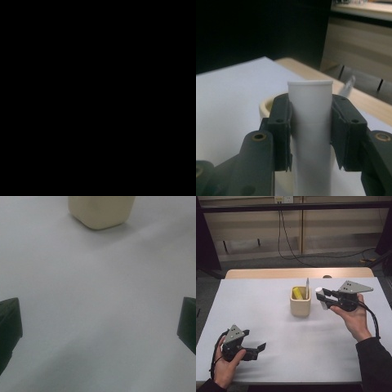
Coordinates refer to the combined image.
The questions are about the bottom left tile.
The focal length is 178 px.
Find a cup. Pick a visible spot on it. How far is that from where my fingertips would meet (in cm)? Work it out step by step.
Where the fingertips would meet: pixel (97, 306), depth ≈ 11.4 cm
Cup: pixel (101, 210), depth ≈ 23.5 cm
Ahead = object depth - fingertip depth = 23.5 - 11.4 = 12.1 cm
Right of the fingertips ≈ 1.6 cm
Down from the fingertips ≈ -11.9 cm
Distance = √(ahead² + right² + down²) = √(12.1² + 1.6² + (-11.9)²) = 17.0 cm
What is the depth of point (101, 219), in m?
0.246
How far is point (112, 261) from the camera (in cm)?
22.2
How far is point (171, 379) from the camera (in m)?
0.136
